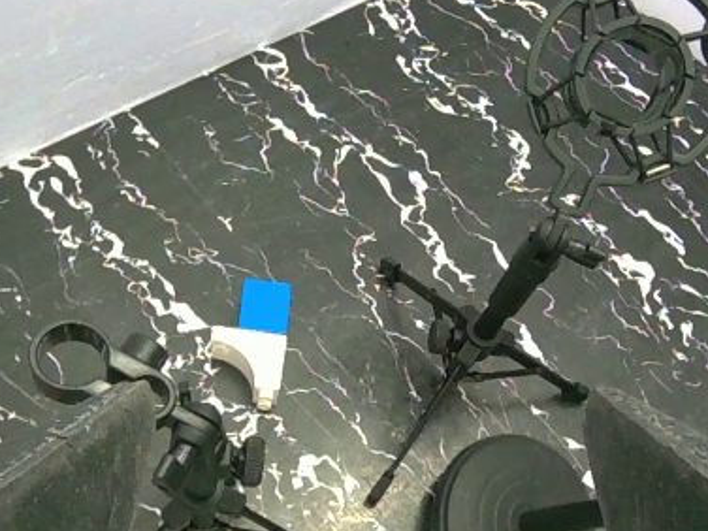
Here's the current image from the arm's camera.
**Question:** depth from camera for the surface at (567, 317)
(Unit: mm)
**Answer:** 568 millimetres.

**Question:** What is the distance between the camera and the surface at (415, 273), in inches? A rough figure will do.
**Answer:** 22 inches.

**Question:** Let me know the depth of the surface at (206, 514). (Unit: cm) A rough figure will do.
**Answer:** 38 centimetres.

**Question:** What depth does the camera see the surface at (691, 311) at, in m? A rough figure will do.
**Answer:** 0.59 metres.

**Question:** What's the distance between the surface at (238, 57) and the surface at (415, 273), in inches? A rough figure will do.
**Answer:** 10 inches.

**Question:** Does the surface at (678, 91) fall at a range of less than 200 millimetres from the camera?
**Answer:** No.

